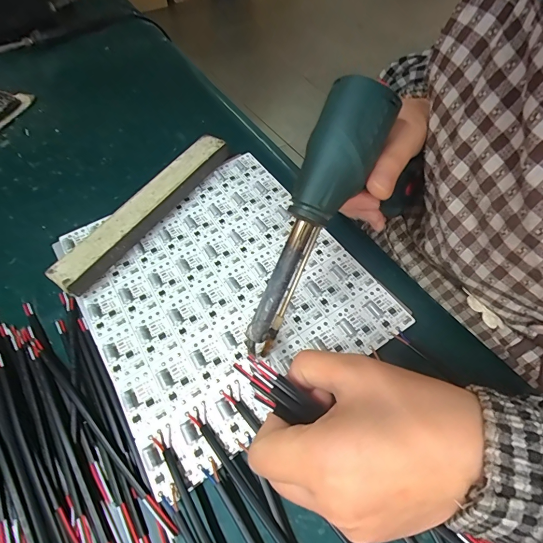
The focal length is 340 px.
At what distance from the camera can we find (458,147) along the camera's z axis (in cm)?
20.8

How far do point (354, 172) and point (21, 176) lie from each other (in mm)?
379

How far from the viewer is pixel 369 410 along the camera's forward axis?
15.8cm

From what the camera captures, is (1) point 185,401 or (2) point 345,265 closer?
(1) point 185,401

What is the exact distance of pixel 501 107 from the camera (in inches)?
7.34

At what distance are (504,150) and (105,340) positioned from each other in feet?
0.95

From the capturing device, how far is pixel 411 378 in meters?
0.17

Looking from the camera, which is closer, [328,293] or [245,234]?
[328,293]

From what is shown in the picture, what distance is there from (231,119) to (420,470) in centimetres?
68.6

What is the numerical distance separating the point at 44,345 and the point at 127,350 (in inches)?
2.71

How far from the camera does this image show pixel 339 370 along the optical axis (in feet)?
0.60

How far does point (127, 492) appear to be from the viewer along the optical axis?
0.21 meters

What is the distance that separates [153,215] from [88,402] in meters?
0.16

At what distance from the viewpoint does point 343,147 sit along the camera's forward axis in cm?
19.9

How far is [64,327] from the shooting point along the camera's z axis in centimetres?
27.2

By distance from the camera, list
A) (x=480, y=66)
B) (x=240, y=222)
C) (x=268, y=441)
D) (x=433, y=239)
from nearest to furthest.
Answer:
(x=268, y=441)
(x=480, y=66)
(x=433, y=239)
(x=240, y=222)

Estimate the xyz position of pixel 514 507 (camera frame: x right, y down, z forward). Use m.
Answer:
(0.099, 0.095, 0.138)

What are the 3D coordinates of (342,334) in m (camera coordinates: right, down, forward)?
(0.052, 0.046, 0.250)

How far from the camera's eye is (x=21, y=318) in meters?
0.28

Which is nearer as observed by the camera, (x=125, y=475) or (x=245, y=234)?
(x=125, y=475)

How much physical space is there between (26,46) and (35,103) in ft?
0.56

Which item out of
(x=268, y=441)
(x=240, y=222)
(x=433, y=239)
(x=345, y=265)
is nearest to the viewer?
(x=268, y=441)

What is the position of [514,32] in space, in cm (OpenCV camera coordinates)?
(12.8, -12.7, 18.0)
